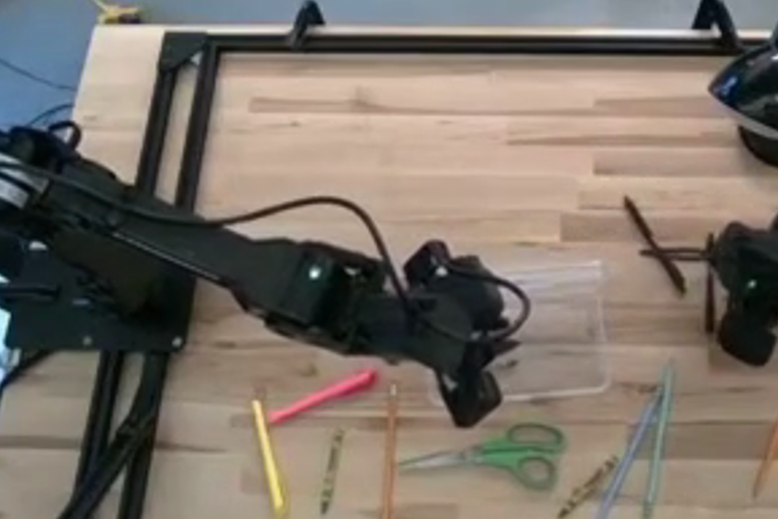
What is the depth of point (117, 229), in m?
0.646
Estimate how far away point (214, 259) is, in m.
0.670
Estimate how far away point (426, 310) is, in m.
0.675
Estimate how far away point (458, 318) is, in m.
0.695
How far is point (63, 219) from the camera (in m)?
0.637
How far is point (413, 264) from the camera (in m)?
0.848
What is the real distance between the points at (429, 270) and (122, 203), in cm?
28.9
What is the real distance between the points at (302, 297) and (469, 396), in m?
0.180
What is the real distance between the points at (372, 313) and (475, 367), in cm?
13.2
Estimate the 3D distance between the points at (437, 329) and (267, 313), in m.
0.134
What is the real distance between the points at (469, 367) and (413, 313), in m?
0.141
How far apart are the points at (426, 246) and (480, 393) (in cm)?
16.0
